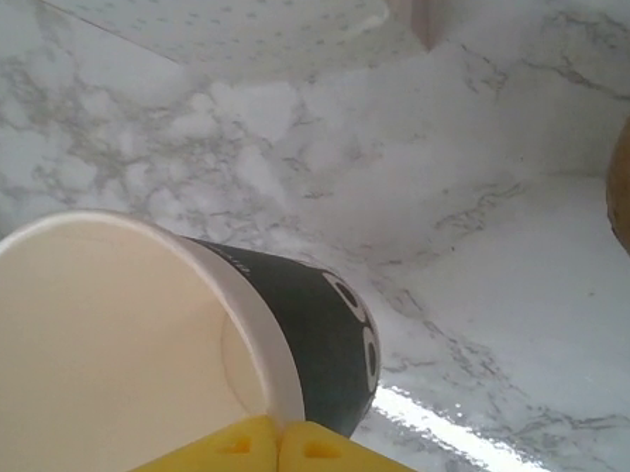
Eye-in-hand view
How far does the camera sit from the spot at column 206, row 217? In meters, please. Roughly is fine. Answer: 0.32 m
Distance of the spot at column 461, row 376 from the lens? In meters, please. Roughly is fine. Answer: 0.26 m
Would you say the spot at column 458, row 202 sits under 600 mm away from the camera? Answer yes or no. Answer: yes
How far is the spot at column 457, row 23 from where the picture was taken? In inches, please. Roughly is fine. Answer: 10 in
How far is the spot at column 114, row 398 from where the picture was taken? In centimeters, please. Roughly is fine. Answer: 15 cm
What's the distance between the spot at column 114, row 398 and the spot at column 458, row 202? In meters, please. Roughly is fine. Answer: 0.17 m
